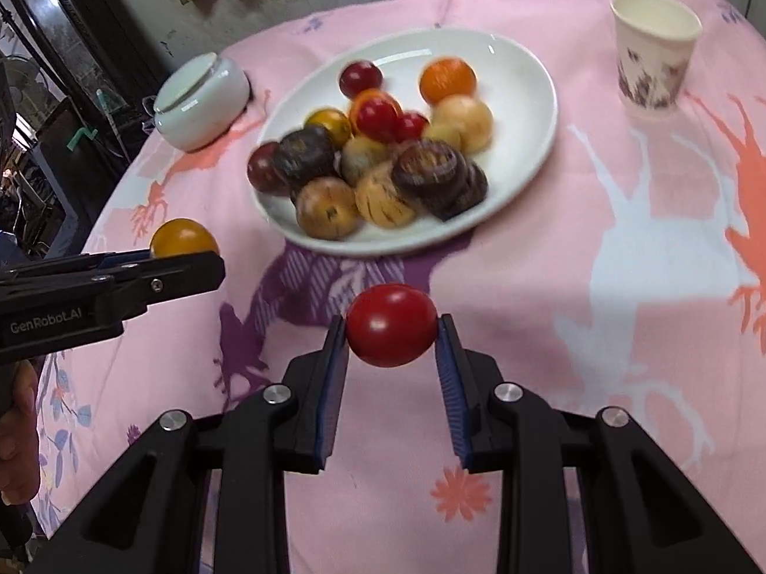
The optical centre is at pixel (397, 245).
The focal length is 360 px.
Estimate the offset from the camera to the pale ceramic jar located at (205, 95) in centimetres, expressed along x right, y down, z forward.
-22.6, -16.7, 36.2
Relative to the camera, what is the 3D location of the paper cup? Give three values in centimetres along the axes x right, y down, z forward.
18.2, -11.3, 19.9
